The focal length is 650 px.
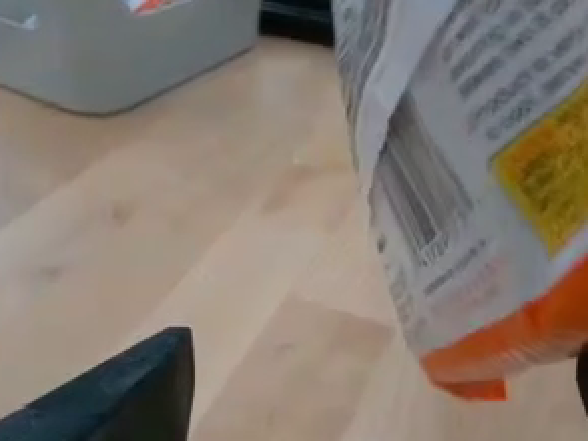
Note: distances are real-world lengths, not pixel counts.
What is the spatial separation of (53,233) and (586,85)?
28.2 centimetres

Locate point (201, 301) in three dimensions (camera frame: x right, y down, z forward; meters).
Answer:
(-0.038, 0.034, 0.274)

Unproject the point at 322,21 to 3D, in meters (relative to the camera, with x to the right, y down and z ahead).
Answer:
(0.023, -0.158, 0.523)

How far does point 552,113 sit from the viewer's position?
7.3cm

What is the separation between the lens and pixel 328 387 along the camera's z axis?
0.237 metres

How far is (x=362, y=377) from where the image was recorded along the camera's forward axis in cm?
24.1

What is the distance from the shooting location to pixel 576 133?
0.070 m

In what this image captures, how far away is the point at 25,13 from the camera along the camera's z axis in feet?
1.264

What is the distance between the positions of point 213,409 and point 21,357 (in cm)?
7.7

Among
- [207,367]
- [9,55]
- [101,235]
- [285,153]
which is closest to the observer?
[207,367]

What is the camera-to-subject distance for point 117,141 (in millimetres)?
386

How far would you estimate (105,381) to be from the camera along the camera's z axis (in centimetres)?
8.3

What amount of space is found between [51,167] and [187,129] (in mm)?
84

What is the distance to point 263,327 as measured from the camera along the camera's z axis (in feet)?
0.857

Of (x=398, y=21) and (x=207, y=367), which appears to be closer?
(x=398, y=21)

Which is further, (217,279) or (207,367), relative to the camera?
(217,279)

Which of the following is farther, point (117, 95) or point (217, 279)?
point (117, 95)

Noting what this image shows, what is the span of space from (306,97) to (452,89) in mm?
364

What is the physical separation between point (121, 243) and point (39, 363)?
0.251 feet

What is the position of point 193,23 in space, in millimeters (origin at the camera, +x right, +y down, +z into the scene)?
(-66, -130, 439)

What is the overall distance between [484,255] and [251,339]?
0.180 meters

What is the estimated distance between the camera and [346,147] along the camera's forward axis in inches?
15.39

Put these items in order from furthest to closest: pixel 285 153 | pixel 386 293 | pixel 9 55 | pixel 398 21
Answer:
pixel 9 55 → pixel 285 153 → pixel 386 293 → pixel 398 21
